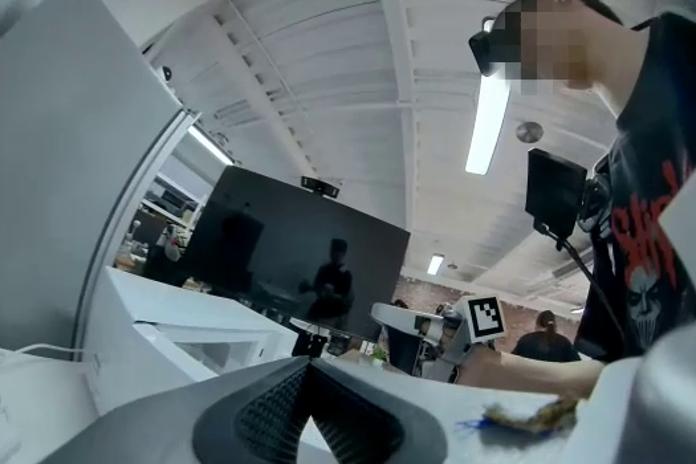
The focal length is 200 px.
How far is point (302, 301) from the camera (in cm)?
106.1
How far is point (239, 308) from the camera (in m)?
0.60
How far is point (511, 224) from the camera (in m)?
2.34
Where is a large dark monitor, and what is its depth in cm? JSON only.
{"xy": [280, 247], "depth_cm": 108.6}
